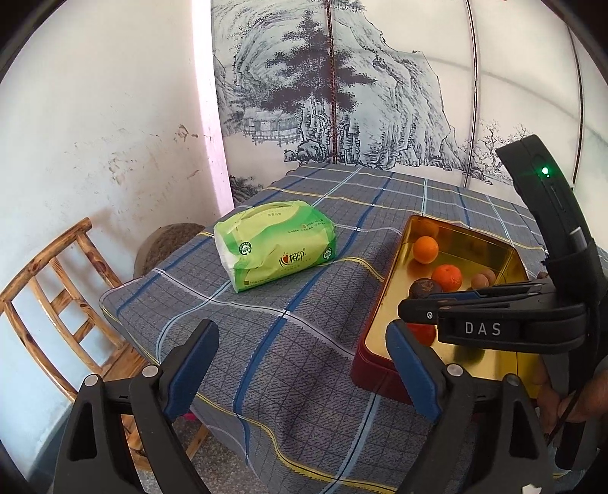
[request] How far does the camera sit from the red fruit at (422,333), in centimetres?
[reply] Roughly 17.7 centimetres from the viewpoint.
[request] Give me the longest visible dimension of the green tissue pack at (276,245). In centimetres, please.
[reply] Looks like 14.0 centimetres.
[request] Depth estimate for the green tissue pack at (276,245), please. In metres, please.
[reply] About 0.254 metres.
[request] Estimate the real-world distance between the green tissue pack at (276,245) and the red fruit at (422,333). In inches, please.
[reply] They're about 6.8 inches apart.
